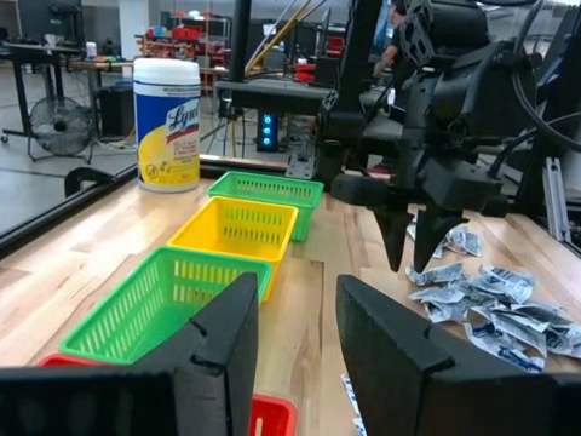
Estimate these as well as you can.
To bring the green tray @ [177, 280] to the red basket @ [274, 412], should the robot move it toward the left or the right side of the image?
A: left B: right
B: right

To reach the green tray @ [177, 280], which is stationary, would the red basket @ [274, 412] move closer to the camera or farther from the camera?
A: closer B: farther
B: farther

If you start at the red basket @ [274, 412] and move toward the green tray @ [177, 280] in the picture, do you go down or up?
A: up B: down
A: up

